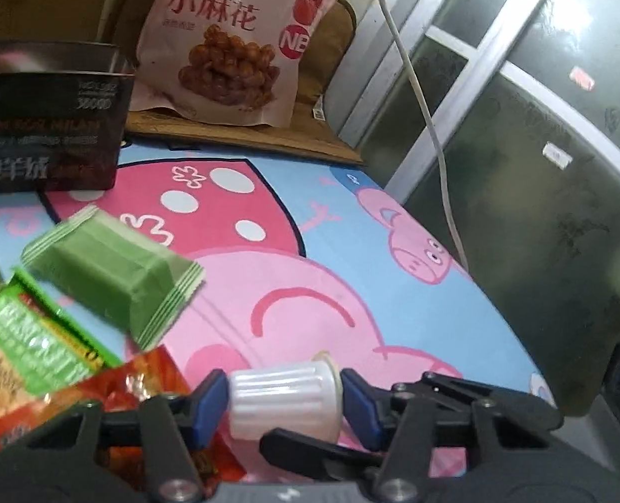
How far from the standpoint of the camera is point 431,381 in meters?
0.18

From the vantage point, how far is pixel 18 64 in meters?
0.21

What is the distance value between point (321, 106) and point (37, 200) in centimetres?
50.9

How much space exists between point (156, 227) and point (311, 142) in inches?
11.16

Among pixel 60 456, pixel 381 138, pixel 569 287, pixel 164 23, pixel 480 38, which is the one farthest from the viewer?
pixel 381 138

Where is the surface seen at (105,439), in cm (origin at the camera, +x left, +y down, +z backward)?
(4.9, 4.4, -7.1)

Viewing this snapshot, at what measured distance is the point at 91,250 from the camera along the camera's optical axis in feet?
0.52

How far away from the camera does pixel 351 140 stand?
645mm

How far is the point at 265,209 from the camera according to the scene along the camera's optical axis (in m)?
0.30

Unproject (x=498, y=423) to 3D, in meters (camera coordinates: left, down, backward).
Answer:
(-0.049, 0.043, -0.079)

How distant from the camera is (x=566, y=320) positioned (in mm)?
387

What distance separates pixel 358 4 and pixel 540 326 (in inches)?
21.99

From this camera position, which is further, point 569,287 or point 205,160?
point 569,287

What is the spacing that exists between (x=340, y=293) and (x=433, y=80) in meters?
0.43

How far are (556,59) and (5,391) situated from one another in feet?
1.95

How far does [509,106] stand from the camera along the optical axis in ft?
1.38

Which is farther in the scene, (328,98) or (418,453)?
(328,98)

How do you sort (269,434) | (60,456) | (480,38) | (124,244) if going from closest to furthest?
(60,456), (269,434), (124,244), (480,38)

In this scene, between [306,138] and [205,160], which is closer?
[205,160]

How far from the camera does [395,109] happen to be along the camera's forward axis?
1.916 ft

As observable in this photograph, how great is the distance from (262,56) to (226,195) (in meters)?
0.18

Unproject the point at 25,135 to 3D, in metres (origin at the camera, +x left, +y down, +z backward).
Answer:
(0.170, -0.076, -0.169)

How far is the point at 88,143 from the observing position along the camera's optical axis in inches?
7.87
